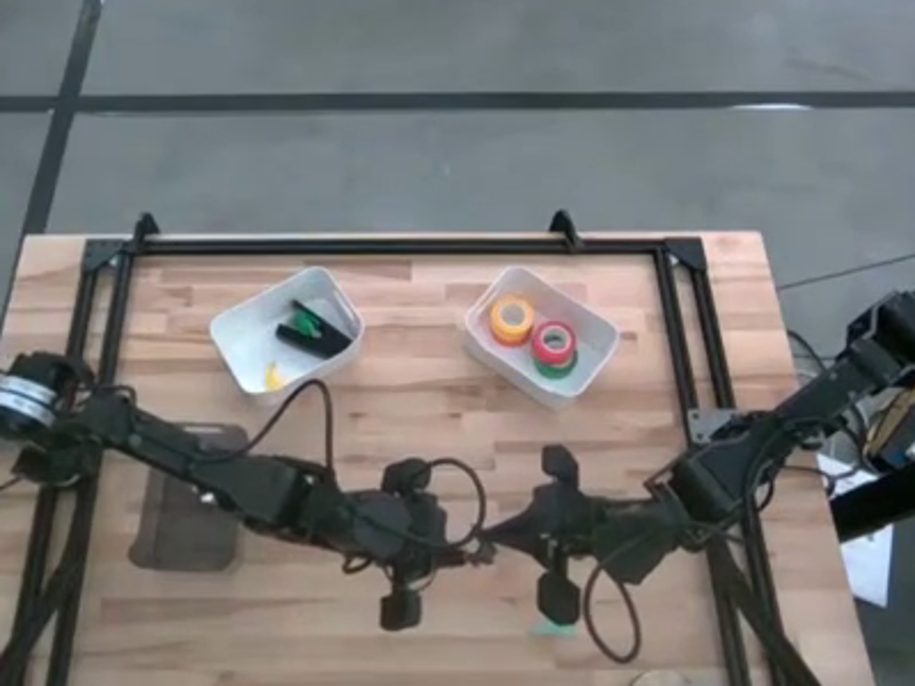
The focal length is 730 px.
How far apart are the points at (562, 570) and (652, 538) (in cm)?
14.0
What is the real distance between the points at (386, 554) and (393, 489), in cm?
10.0
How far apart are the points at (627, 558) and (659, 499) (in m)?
0.075
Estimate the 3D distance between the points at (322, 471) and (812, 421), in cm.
46.6
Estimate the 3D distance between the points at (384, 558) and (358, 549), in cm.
3.2
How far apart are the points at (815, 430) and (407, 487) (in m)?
0.391
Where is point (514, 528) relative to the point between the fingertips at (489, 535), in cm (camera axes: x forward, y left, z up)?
-1.7, -2.6, 1.2
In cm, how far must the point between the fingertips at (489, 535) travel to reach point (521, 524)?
4.6
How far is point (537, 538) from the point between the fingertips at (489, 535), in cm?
7.2
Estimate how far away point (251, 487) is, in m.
0.712
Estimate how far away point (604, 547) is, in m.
0.679
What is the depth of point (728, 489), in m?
0.696
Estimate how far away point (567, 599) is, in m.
0.745
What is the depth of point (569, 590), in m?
0.756
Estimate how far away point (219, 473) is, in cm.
70.6
